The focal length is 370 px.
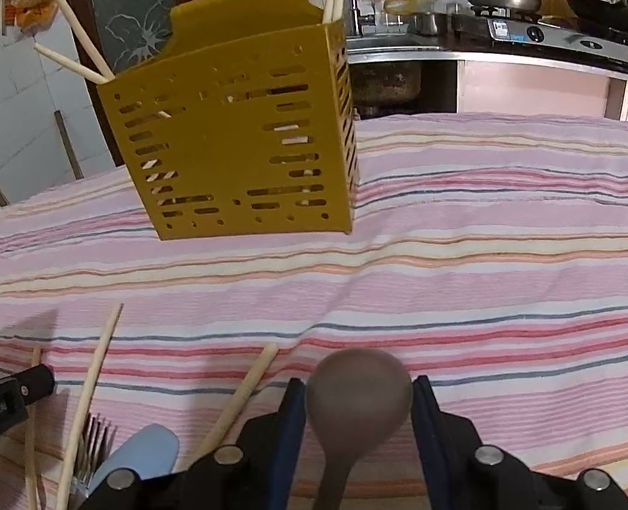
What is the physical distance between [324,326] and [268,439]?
0.302ft

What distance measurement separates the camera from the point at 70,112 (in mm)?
1429

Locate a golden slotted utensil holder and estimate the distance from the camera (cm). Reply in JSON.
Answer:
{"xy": [236, 149], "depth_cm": 21.1}

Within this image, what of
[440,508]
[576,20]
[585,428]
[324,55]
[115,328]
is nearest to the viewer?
[440,508]

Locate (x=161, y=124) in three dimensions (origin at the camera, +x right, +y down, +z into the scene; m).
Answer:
(-0.096, -0.082, 0.206)

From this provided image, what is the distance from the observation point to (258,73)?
0.587 ft

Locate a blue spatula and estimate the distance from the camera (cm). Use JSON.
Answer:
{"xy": [143, 454], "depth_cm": 12.9}

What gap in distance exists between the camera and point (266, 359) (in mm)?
160

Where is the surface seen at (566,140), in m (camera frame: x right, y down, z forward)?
(0.236, -0.117, 0.282)

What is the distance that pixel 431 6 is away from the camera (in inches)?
43.87

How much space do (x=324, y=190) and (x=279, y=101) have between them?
0.061 m

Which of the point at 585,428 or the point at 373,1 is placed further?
the point at 373,1

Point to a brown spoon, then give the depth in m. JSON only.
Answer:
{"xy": [331, 496], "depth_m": 0.100}

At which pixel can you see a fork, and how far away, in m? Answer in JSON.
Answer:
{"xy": [92, 442], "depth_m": 0.139}

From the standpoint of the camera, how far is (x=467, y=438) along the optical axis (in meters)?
0.074

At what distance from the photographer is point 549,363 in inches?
5.15

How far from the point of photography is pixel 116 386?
164 millimetres

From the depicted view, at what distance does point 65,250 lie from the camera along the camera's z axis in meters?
0.285

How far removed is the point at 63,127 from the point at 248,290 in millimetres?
1886

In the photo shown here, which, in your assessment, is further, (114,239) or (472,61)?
(472,61)

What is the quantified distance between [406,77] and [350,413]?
3.308 ft
